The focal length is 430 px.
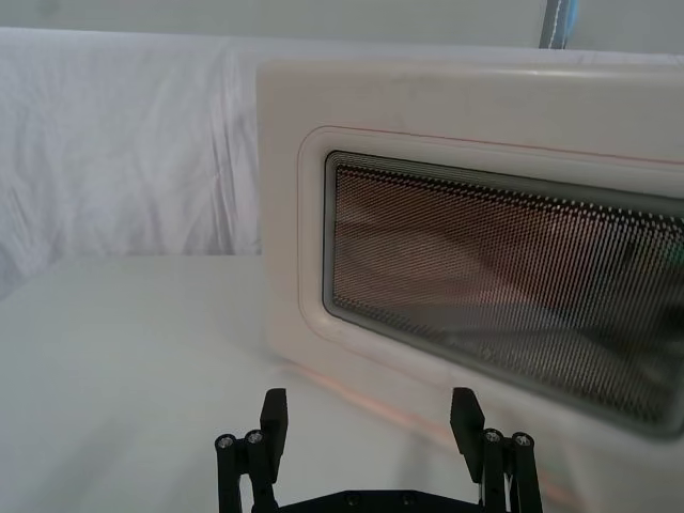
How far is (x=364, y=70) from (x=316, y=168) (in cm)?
7.6

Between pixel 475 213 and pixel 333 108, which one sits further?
pixel 333 108

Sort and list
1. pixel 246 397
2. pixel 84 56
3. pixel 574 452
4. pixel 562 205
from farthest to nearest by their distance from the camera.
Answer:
pixel 84 56
pixel 246 397
pixel 574 452
pixel 562 205

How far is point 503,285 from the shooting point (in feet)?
0.850

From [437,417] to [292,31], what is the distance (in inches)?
30.69

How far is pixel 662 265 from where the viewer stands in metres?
0.208

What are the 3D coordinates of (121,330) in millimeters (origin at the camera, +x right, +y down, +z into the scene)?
(-228, 75, 428)

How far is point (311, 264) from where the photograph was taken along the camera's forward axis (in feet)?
1.104

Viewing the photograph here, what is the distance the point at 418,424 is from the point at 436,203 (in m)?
0.169

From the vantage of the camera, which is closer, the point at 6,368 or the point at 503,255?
the point at 503,255

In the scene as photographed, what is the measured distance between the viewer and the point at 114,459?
28.6 centimetres

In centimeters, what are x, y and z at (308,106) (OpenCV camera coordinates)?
(-2.5, -10.4, 28.9)

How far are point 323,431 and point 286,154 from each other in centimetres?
20.3

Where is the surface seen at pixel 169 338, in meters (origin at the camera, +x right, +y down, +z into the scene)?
(-0.174, 0.080, 0.418)

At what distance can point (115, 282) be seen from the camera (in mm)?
523

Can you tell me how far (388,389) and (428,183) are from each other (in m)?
0.165

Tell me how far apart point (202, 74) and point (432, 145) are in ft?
1.539

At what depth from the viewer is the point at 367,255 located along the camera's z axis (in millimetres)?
311

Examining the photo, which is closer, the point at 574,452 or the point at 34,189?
the point at 574,452

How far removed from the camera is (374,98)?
262 millimetres

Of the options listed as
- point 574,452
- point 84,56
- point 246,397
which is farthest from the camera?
point 84,56

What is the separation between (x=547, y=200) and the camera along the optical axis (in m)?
0.229

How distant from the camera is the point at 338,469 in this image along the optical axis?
0.926ft
